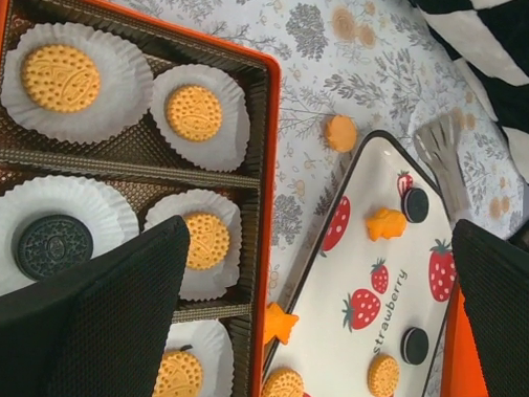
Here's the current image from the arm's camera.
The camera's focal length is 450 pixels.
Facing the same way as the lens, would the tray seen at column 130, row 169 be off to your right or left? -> left
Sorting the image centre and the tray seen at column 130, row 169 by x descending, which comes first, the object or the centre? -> the centre
